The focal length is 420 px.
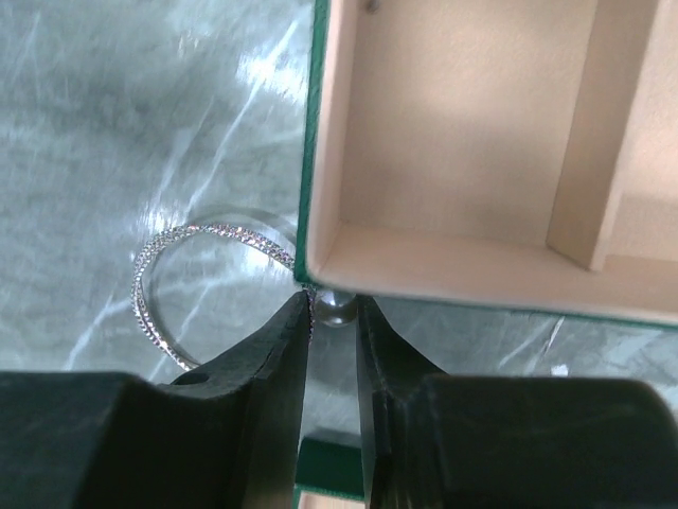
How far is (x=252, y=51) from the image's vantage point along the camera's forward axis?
5.23 inches

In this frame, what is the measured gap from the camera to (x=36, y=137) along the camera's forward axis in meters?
0.14

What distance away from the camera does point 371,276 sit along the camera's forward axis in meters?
0.09

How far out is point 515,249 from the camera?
0.13 m

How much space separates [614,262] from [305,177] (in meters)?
0.10

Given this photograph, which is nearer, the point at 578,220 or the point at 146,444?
the point at 146,444

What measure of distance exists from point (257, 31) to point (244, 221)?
0.06 meters

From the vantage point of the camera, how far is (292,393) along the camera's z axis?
0.341ft

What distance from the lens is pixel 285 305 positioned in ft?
0.42

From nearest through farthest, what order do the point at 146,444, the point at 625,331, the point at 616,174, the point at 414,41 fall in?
the point at 146,444 → the point at 616,174 → the point at 414,41 → the point at 625,331

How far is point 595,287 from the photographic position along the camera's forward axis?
95 millimetres

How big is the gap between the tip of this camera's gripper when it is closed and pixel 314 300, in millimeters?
7

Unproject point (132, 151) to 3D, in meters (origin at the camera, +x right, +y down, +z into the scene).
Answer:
(-0.074, -0.035, 0.143)

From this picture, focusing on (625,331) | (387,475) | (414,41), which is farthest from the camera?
(625,331)

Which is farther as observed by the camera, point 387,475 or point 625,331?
point 625,331

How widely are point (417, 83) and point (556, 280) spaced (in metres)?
0.07

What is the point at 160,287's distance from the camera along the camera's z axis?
0.16 metres

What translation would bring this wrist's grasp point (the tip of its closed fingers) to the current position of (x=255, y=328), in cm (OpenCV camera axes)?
(-2.9, 1.0, 0.8)

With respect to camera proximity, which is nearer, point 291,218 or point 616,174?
point 616,174

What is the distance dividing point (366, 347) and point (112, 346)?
0.12m

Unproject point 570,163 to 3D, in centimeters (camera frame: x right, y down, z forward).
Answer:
(6.9, -2.7, 12.7)

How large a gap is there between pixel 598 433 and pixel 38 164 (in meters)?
0.18

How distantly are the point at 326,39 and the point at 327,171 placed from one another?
2.3cm

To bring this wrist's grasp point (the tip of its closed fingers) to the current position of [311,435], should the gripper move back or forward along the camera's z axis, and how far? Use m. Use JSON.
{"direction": "forward", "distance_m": 0.019}

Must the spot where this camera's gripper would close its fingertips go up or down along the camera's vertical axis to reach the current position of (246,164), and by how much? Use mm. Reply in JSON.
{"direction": "up", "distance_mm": 48}

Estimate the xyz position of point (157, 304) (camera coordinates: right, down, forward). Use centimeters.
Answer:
(-7.2, 2.0, 15.7)

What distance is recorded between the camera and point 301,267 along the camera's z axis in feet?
0.29
